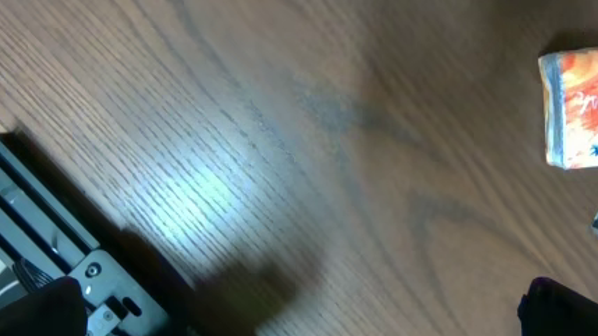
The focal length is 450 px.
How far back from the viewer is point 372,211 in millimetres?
316

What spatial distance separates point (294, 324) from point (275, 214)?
3.18 inches

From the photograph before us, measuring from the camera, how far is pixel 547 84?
11.37 inches

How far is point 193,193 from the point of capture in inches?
12.59

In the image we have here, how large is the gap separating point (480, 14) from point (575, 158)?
0.11 metres

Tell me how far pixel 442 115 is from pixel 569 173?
0.314 feet

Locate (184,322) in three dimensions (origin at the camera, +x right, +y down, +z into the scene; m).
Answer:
(-0.077, 0.104, 0.310)

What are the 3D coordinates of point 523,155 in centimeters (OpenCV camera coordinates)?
(15.3, -0.9, 30.7)

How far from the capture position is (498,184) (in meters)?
0.31

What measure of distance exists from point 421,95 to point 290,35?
0.321ft

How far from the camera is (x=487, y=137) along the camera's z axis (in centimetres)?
30.7

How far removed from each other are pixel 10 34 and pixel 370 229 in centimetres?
28.8

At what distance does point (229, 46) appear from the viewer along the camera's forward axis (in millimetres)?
307

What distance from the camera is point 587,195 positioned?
309 mm

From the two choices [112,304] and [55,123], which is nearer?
[112,304]

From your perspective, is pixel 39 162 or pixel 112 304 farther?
pixel 39 162

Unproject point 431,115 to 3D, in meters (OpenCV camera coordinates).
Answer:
(0.090, -0.036, 0.307)

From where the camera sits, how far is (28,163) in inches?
12.24

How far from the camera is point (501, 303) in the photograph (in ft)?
1.05

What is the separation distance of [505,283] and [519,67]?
149 mm
